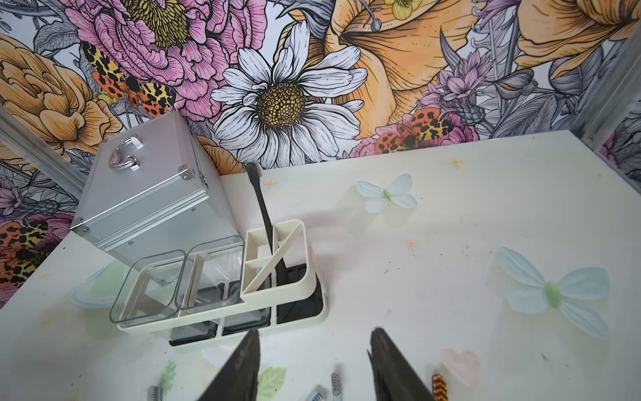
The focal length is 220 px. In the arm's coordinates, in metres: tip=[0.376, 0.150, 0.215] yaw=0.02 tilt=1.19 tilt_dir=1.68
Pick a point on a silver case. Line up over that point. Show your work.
Silver case: at (154, 209)
Where the gripper would land: (358, 388)
Gap right in the picture ≈ -0.249 m
Gap up in the picture ≈ 0.180 m
Picture right, in the arm's axes = (cos(yaw), sin(yaw)) = (cos(0.02), sin(0.02)) = (1.000, 0.020)
Picture up, in the arm's axes = (-sin(yaw), cos(yaw)) = (-0.020, 1.000)
Move = gap right * picture right + gap up * picture up = -0.249 * (1.000, 0.020) + 0.180 * (-0.020, 1.000) = (-0.253, 0.175) m
New position = tip + move = (0.376, 0.150) + (-0.253, 0.175) = (0.123, 0.325) m
Distance to move = sqrt((-0.253)^2 + 0.175^2) = 0.308 m
Already lined up (within 0.02 m)? 0.308 >= 0.02, so no
